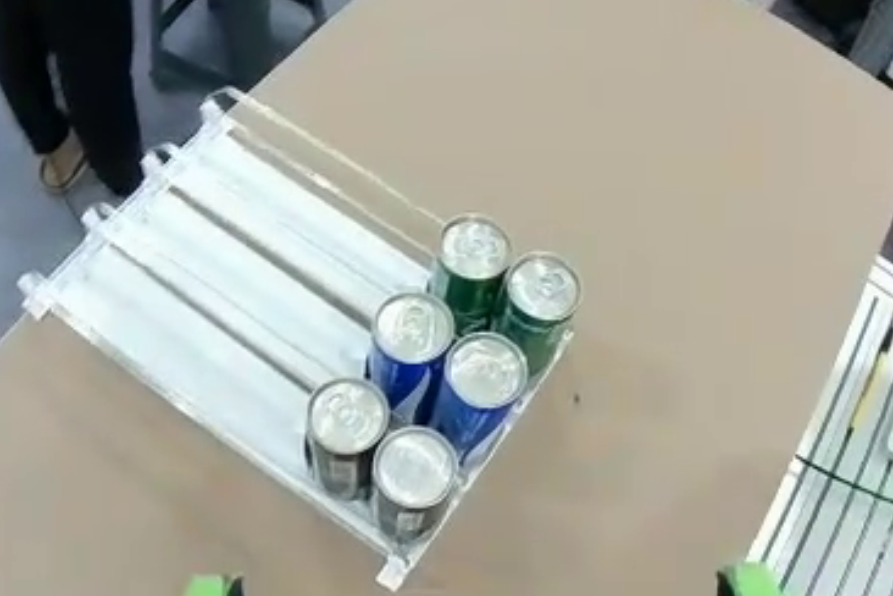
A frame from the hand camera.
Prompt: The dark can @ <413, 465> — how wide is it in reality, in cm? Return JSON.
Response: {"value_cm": 5.1}

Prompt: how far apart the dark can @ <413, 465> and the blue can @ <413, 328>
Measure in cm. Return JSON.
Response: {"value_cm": 8.6}

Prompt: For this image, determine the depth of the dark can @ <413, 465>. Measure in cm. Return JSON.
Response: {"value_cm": 53.1}

